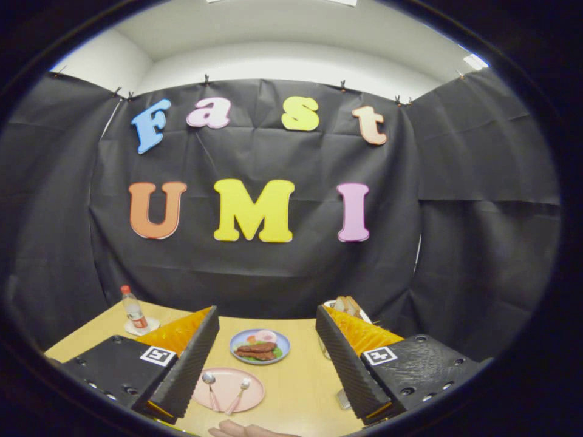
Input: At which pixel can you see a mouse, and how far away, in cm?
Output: I can't see the mouse here.
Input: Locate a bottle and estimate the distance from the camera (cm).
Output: column 133, row 309, 41.7 centimetres
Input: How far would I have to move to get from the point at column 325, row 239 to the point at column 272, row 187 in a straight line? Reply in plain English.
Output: Somewhere around 36.8 centimetres.
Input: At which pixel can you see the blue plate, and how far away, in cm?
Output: column 280, row 353, 48.5 centimetres
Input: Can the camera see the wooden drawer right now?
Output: no
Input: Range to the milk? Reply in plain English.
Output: I can't spot any milk.
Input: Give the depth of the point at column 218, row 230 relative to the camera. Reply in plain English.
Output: Approximately 83.7 centimetres.
